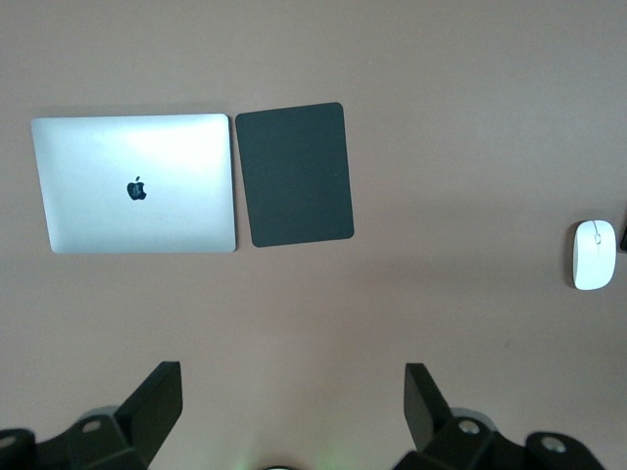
Q1. Please report the distance between the lens and the silver laptop at column 138, row 184. No need to be exact.
A1. 59 cm

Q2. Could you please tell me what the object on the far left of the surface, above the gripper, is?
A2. A closed silver laptop

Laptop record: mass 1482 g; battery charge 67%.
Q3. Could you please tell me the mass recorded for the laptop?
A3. The laptop's recorded mass is 1482 g.

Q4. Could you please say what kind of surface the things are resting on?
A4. A plain, smooth beige-grey surface

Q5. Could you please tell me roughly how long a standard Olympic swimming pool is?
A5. A standard Olympic swimming pool is 50 metres long.

Q6. So how far away from us is the surface at column 557, row 351 in this picture? No need to be exact.
A6. 64 cm

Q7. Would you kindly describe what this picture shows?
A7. A closed silver Apple laptop, a dark rounded rectangular mat and a white mouse lie on a plain beige-grey surface, with the black fingers of a gripper visible at the bottom.

